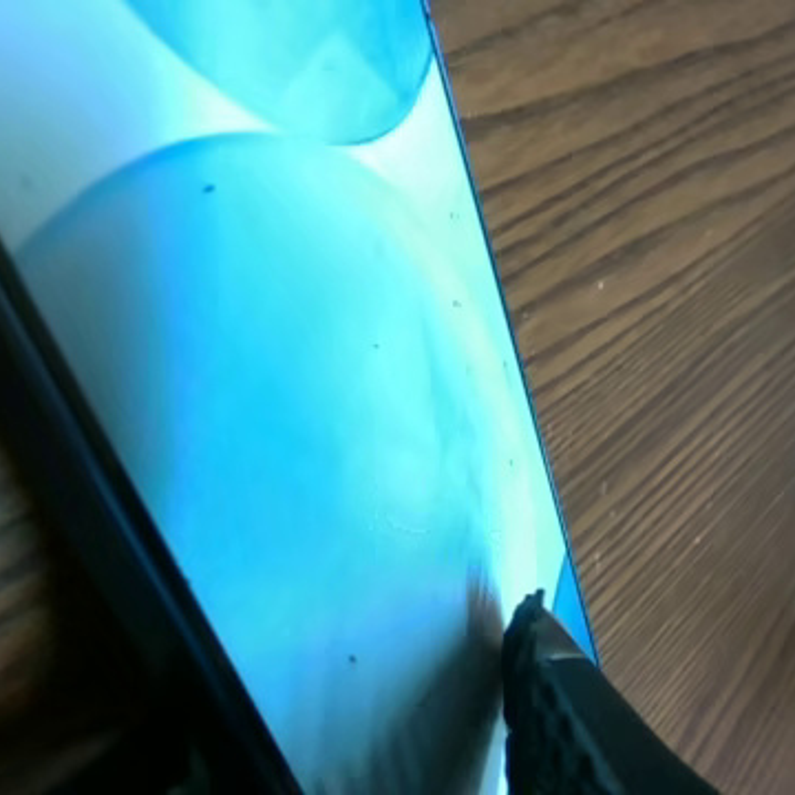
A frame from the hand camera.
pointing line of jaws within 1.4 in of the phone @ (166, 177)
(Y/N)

N.

